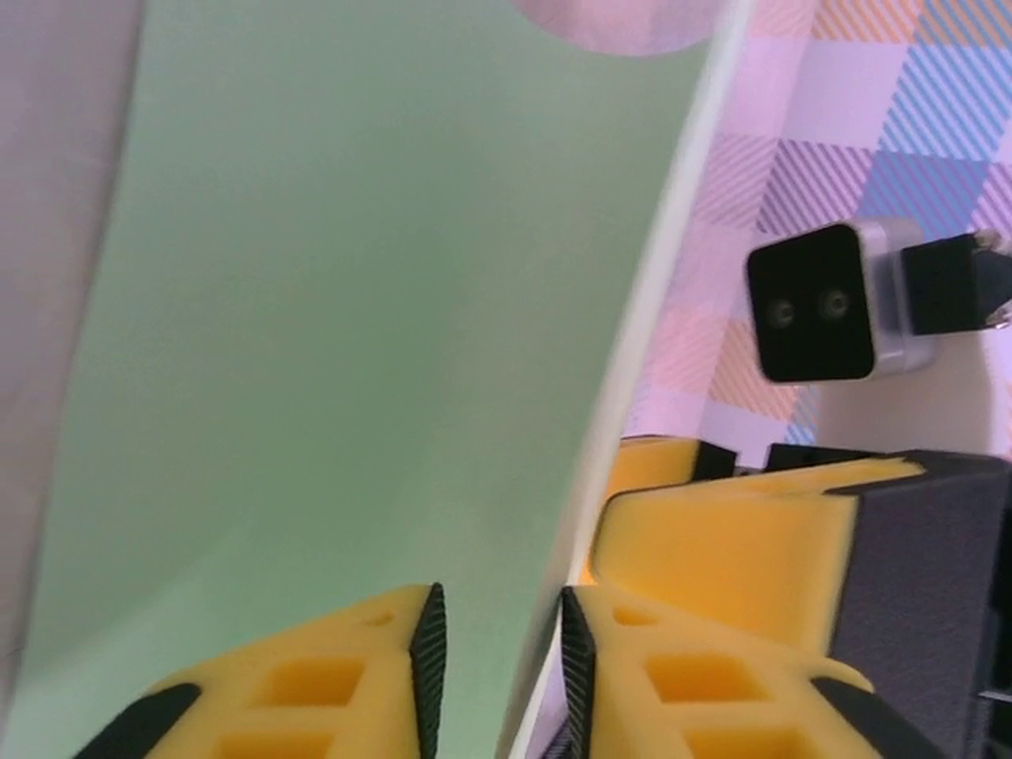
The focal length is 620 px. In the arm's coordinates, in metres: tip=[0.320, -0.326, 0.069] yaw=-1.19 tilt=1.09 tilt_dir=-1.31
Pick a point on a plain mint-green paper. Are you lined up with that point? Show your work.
Plain mint-green paper: at (353, 465)
Going straight down, the gripper lands at: (287, 521)
Offset right in the picture ≈ 0.016 m
Offset up in the picture ≈ 0.001 m
Picture right, in the arm's axes = (cos(yaw), sin(yaw)) = (cos(-1.19), sin(-1.19)) = (0.372, -0.928)
Picture up, in the arm's axes = (-sin(yaw), cos(yaw)) = (0.928, 0.372)
Move = offset right × picture right + offset up × picture up = 0.016 × (0.372, -0.928) + 0.001 × (0.928, 0.372) = (0.007, -0.014) m
New position = tip + move = (0.320, -0.326) + (0.007, -0.014) = (0.327, -0.340) m
Length of the move = √(0.007² + (-0.014)²) = 0.016 m
Lined up (within 0.02 m)? 0.016 < 0.02, so yes
